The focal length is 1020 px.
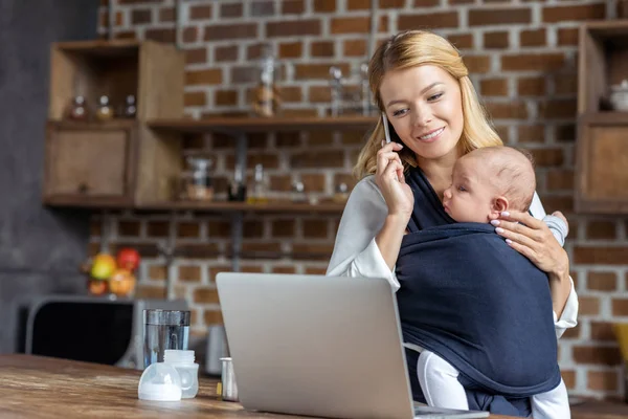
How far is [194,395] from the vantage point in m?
1.61

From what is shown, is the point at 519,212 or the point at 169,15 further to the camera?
the point at 169,15

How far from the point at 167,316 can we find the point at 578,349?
202cm

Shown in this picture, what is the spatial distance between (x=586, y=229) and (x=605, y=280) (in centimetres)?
18

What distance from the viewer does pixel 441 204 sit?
179cm

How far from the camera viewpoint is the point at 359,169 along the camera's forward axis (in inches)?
77.0

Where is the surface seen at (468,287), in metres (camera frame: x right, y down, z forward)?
(0.24, 0.12, 1.59)

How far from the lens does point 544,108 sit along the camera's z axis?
3.44 m

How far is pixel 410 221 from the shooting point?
1.78 m

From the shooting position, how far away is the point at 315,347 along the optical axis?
4.26 ft

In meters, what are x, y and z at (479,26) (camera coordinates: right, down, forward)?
(0.58, -0.63, 3.53)

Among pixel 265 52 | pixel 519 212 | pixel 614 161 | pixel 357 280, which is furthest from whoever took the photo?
pixel 265 52

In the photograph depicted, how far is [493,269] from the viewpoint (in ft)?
5.20

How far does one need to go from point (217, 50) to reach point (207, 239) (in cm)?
72

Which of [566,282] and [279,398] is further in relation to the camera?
[566,282]

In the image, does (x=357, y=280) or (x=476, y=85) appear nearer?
(x=357, y=280)

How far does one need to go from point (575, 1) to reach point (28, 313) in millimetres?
2233

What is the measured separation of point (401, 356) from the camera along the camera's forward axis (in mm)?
1225

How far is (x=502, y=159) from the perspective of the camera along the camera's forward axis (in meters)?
1.70

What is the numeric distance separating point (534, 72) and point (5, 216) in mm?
1957

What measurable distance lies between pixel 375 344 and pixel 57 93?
2.93 m

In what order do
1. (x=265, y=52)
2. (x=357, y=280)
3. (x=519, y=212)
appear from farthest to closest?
1. (x=265, y=52)
2. (x=519, y=212)
3. (x=357, y=280)

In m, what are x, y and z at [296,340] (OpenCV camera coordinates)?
(-0.02, 0.17, 1.31)
